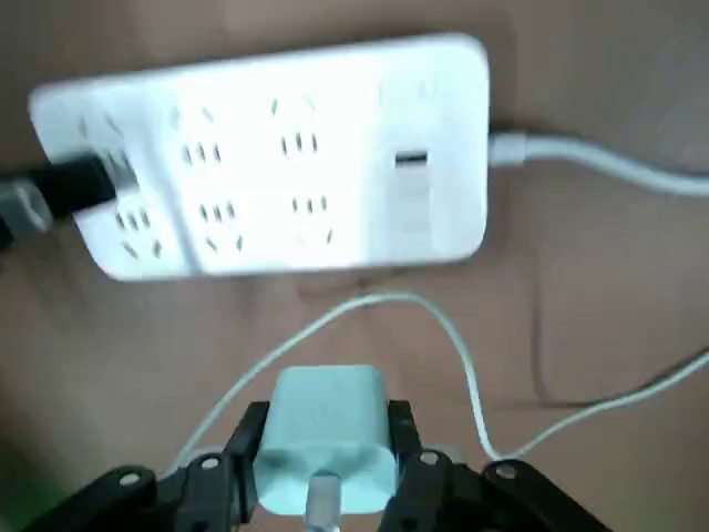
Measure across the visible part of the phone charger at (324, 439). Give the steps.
Actual size: about 3.7 cm
Opposite edges: (262, 440), (389, 438)
Apparent size = sqrt((389 - 262)^2 + (440 - 438)^2) = 127 px
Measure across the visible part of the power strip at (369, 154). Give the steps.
Actual size: about 8.9 cm
Opposite edges: (357, 45), (383, 267)
Apparent size = sqrt((383 - 357)^2 + (267 - 45)^2) = 224 px
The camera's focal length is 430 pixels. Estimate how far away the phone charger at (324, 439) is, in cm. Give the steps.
Distance from the camera = focal length * actual size / apparent size = 430 * 3.7 / 127 = 12.5 cm
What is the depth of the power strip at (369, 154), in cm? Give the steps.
Distance from the camera = focal length * actual size / apparent size = 430 * 8.9 / 224 = 17.1 cm
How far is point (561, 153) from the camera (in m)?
0.175
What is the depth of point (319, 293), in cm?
23.4
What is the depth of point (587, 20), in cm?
16.7
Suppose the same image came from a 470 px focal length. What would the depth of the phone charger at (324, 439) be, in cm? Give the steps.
Distance from the camera = focal length * actual size / apparent size = 470 * 3.7 / 127 = 13.7 cm
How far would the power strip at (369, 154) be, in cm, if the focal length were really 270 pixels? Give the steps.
Distance from the camera = focal length * actual size / apparent size = 270 * 8.9 / 224 = 10.7 cm
